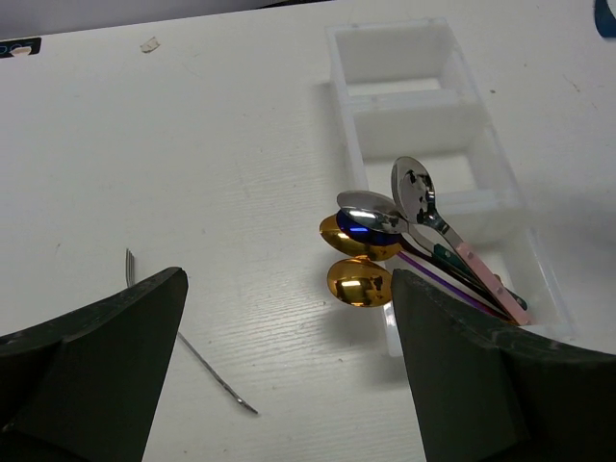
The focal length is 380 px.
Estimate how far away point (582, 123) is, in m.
0.465
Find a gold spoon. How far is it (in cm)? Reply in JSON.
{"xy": [358, 281], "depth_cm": 28.6}
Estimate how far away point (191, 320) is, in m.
0.363
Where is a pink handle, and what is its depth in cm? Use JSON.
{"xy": [465, 250], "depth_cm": 32.1}
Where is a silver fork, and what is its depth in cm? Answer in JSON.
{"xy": [129, 267], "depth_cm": 38.6}
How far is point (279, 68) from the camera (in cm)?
50.6
